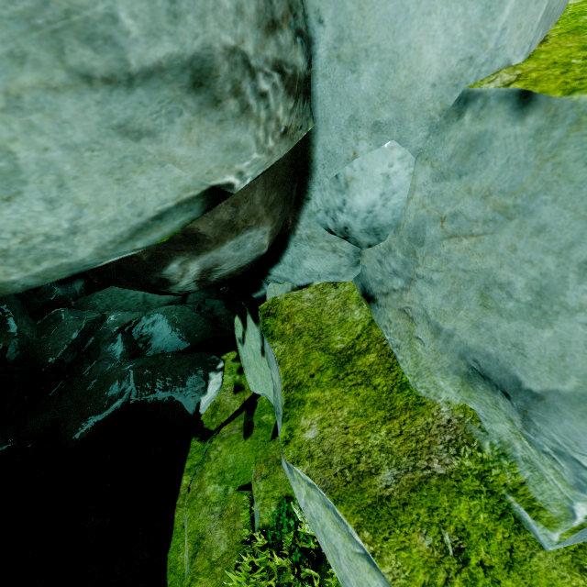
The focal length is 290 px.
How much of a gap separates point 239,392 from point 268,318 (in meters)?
6.68

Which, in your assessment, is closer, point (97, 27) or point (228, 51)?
point (97, 27)

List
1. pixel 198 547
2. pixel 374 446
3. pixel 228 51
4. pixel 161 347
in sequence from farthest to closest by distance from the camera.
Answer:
pixel 161 347 > pixel 198 547 > pixel 374 446 > pixel 228 51

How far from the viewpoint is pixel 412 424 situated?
1.18 metres

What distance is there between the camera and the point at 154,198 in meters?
0.70

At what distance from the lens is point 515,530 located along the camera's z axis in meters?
0.93

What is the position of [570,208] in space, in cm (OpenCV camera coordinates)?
(62, -19, 66)

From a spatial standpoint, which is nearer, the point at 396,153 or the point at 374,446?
the point at 396,153

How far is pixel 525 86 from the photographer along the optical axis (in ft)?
2.21

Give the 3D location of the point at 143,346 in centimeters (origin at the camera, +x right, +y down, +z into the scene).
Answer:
(-538, 189, 1053)

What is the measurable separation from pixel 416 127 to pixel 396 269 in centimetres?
55

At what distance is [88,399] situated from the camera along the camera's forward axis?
28.9 ft

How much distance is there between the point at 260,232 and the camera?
127 centimetres

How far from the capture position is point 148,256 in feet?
3.44

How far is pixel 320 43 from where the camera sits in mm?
835

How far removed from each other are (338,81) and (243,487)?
6824mm

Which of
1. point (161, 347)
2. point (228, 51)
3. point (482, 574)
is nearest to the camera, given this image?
point (228, 51)

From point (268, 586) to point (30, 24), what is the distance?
19.3ft

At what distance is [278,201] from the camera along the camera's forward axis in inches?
48.9

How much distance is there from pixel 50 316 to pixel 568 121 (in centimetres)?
1582

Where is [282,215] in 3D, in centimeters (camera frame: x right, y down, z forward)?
(-5, -37, 138)

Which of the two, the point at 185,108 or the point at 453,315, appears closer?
the point at 185,108

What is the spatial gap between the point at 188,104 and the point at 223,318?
11.2 meters
